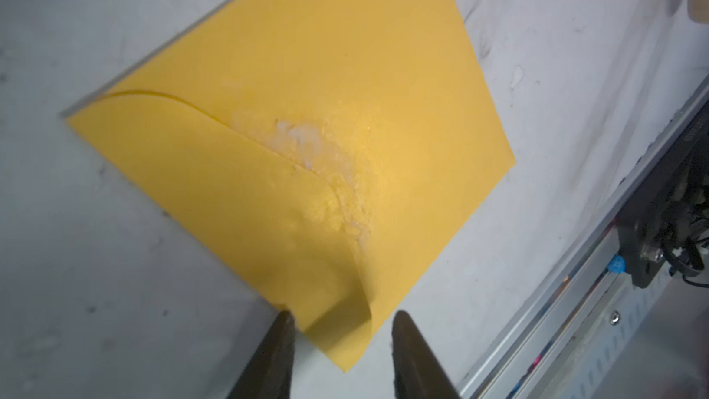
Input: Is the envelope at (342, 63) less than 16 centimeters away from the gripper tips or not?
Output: yes
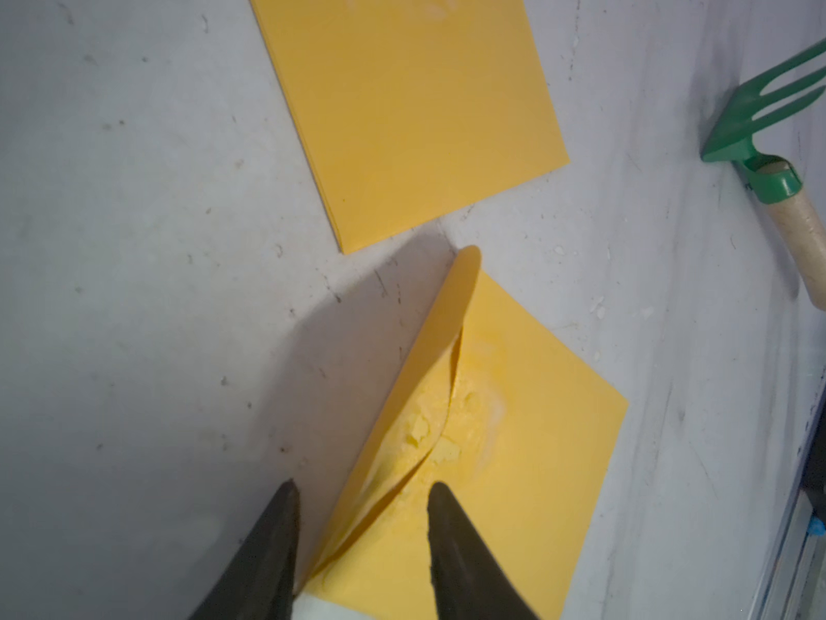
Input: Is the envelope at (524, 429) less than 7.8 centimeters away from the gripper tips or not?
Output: yes
